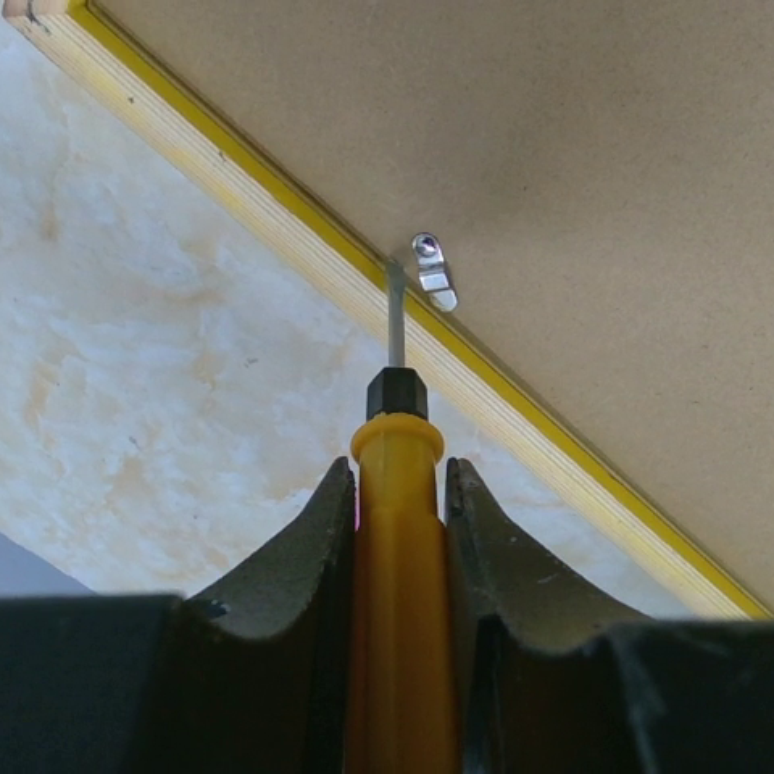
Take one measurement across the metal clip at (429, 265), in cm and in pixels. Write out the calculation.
Actual span ≈ 2.4 cm
Opposite edges: (420, 235), (444, 312)
Span in the image = sqrt((444 - 420)^2 + (312 - 235)^2) = 81 px
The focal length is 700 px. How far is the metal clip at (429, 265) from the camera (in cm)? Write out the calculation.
Depth = focal length * actual span / span in the image = 700 * 2.4 / 81 = 20.7 cm
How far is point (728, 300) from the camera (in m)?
0.17
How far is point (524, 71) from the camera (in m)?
0.15
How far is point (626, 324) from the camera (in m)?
0.19
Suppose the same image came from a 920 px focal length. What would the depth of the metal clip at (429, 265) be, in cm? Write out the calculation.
Depth = focal length * actual span / span in the image = 920 * 2.4 / 81 = 27.3 cm
